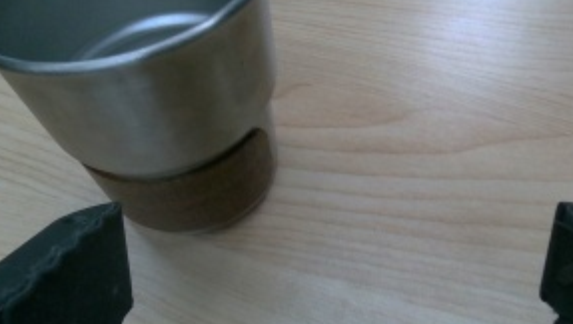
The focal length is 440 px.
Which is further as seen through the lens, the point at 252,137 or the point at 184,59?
the point at 252,137

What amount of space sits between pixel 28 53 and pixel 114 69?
6.2cm

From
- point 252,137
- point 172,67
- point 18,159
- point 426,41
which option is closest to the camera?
point 172,67

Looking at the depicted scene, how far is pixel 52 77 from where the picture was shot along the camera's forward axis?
0.09 meters

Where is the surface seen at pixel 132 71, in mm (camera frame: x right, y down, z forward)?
(-31, -18, 89)

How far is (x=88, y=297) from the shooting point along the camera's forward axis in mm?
74

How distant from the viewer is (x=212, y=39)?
0.307 feet

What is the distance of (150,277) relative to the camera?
150mm

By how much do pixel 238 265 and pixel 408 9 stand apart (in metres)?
0.16

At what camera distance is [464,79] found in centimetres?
19.4

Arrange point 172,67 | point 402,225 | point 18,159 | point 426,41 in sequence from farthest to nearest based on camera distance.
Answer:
1. point 426,41
2. point 18,159
3. point 402,225
4. point 172,67

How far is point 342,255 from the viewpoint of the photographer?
14.9 centimetres

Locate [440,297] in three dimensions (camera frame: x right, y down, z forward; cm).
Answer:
(5.0, 4.4, 13.7)

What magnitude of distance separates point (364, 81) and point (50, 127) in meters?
0.13

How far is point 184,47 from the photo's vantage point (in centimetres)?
9.0

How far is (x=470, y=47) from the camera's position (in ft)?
0.68

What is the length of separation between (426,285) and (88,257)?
0.11 meters

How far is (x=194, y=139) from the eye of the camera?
11.3 cm

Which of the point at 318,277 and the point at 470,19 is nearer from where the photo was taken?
the point at 318,277

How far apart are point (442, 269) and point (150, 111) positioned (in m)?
0.10

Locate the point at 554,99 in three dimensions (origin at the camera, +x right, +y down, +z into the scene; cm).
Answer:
(11.4, -2.7, 18.2)

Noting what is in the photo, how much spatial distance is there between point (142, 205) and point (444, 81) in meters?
0.14

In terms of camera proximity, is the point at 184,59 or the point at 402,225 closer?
the point at 184,59
